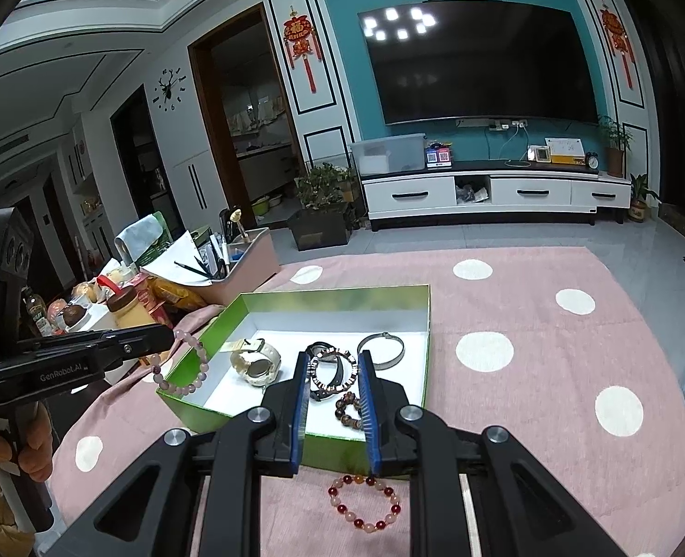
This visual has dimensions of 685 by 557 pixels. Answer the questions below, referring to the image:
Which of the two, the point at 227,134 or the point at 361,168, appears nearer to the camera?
the point at 361,168

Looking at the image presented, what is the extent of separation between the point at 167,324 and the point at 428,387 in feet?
1.651

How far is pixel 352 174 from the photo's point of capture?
1998 millimetres

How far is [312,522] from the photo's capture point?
175 millimetres

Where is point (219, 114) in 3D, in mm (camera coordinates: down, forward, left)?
(-1643, 2295, 1210)

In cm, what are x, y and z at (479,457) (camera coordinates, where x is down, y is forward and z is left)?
(4.8, 6.0, -3.8)

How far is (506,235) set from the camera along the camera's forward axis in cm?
153.2

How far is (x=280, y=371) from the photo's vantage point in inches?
13.93

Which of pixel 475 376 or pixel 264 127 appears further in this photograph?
pixel 264 127

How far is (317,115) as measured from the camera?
75.87 inches

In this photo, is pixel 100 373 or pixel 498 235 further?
pixel 498 235

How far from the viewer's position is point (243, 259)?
1.783ft

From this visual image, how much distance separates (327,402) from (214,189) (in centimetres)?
277.3

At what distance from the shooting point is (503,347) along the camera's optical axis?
301 mm

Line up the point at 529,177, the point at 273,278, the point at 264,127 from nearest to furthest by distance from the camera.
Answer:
the point at 273,278 → the point at 529,177 → the point at 264,127

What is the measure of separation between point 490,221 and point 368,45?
151.4cm

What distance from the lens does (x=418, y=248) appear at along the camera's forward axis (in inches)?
63.49

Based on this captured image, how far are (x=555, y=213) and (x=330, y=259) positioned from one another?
1761mm

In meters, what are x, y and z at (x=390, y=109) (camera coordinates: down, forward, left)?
(-1.191, 1.738, -0.340)

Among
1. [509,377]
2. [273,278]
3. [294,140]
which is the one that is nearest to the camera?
[509,377]

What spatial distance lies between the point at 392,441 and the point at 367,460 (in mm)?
155

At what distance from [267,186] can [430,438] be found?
3.692 m

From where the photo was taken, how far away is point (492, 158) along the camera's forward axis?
1.731 metres
